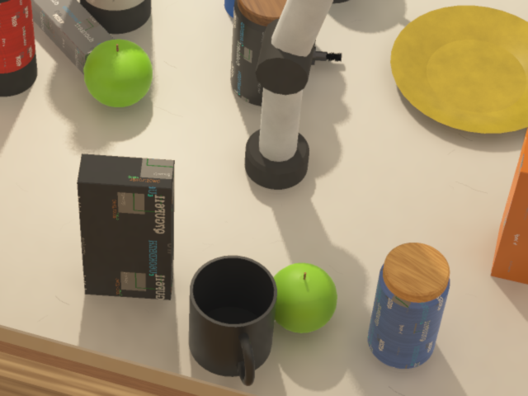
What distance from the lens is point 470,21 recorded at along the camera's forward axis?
186.4 centimetres

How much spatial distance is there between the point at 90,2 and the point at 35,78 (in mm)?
116

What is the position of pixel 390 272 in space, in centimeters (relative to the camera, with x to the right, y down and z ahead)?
(12.3, 7.3, 146.4)

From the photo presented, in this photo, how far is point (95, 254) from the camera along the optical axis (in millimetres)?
1535

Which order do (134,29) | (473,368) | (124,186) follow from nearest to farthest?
(124,186), (473,368), (134,29)

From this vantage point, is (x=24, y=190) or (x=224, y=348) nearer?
(x=224, y=348)

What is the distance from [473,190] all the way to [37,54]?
1.787 feet

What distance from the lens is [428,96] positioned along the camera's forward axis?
178.5cm

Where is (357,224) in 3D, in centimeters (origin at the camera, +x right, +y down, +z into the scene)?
(10.4, 3.0, 167.0)

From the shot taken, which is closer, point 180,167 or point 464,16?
point 180,167

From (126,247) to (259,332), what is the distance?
0.16 meters

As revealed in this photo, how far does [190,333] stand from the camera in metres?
1.53

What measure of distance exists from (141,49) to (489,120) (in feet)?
1.36

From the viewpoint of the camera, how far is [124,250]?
60.14 inches

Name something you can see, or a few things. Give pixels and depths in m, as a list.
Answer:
- plate [465, 68]: 1.825 m
- box [127, 225]: 1.495 m

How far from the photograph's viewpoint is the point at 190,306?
149.4 centimetres

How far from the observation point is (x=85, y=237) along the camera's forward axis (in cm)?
151.3

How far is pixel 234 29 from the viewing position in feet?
5.61
